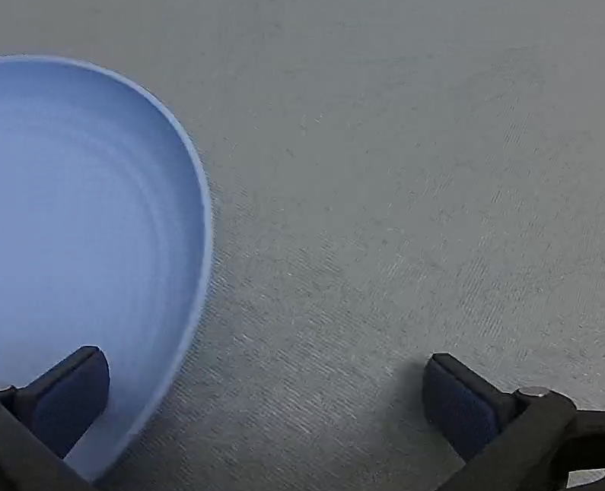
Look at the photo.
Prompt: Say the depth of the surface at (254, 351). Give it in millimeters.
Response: Around 172 mm.

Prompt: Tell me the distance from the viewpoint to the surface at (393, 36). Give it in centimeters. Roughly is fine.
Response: Around 26 cm.

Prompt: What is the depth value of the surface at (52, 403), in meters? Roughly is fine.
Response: Around 0.11 m.

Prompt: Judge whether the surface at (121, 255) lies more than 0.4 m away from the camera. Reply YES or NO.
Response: NO.

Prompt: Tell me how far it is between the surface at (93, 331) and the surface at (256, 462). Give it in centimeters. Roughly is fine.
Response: Around 6 cm.

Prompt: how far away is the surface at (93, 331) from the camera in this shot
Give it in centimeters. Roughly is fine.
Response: Around 17 cm.

